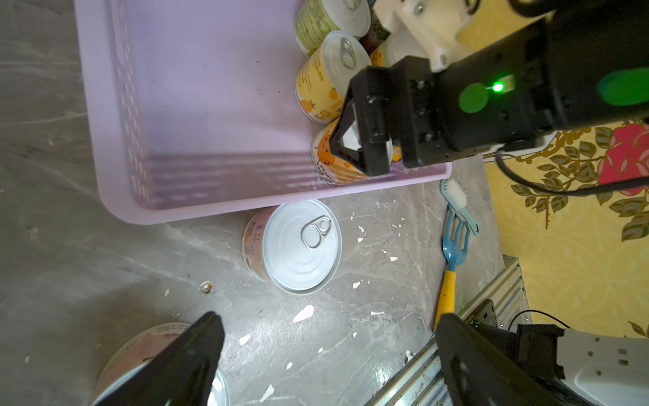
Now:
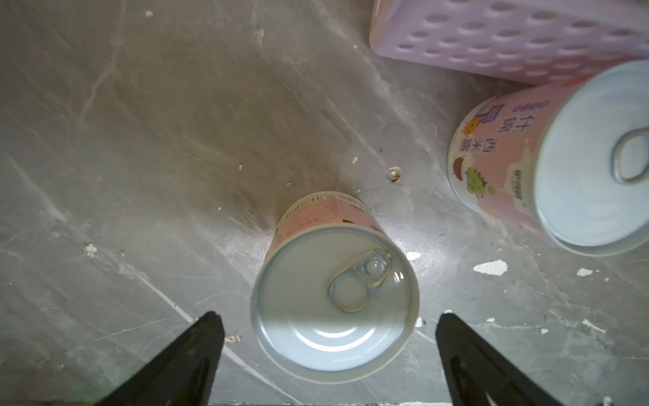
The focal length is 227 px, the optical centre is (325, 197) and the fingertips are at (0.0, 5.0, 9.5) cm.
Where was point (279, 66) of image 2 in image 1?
[63, 250]
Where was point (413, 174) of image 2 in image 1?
[222, 280]
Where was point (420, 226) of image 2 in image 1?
[242, 314]
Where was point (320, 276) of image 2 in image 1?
out of view
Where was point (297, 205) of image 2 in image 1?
[112, 361]
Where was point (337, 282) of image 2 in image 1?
out of view
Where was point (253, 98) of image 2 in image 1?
[34, 286]
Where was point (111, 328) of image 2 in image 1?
out of view
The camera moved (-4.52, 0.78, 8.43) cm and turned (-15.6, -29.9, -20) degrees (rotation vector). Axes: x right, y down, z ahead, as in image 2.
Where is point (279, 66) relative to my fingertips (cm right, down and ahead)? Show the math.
Same point in image 1: (63, 250)
Lens distortion: small, but non-square pixels can throw off triangulation
Depth ~ 13.5 cm
Right of the camera ~ -2.8 cm
Down from the camera ~ -7.3 cm
From the fingertips = (right, down, depth) - fingertips = (-2.8, -7.3, 13.5) - (0.0, 5.0, 9.5) = (-2.8, -12.3, 4.0) cm
Would closing now pinch that exact spot? no
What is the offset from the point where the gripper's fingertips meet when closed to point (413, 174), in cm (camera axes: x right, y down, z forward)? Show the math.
Same point in image 1: (222, 280)
Lens distortion: small
Without the rotation = (222, 280) rotated by (15.6, 29.9, 20) degrees = (338, 195)
Shift in x = 338 - 413 = -75 px
Pixels from centre = 338 - 325 = 13 px
Depth = (focal length * move right - pixels from centre * move ahead) / shift = (227 * (-4.52) - 13 * 8.43) / (-75) = (-1026.04 - 109.59) / (-75) = -1135.63 / (-75) = 15.1 cm
Right of the camera = (x - centre x) * depth / focal length = (413 - 325) * 15.1 / 227 = 5.9 cm
Down from the camera = (y - centre y) * depth / focal length = (174 - 197) * 15.1 / 227 = -1.5 cm
From the fingertips = (right, down, depth) - fingertips = (5.9, -1.5, 15.1) - (0.0, 5.0, 9.5) = (5.9, -6.5, 5.6) cm
Would closing now pinch that exact spot? no
